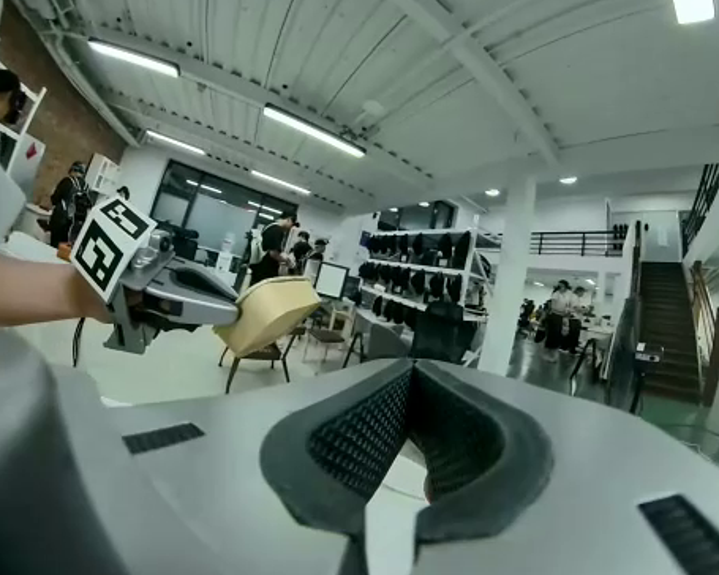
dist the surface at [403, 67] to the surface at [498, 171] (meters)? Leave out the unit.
1.75

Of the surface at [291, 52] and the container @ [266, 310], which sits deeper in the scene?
surface at [291, 52]

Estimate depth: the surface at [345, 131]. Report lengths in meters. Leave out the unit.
2.27

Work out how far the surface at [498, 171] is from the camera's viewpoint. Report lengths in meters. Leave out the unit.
2.42

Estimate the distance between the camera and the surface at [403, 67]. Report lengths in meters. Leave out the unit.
1.50

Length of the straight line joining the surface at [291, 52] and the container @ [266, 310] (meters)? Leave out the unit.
2.64

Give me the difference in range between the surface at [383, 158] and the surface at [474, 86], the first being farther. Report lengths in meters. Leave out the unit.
1.70

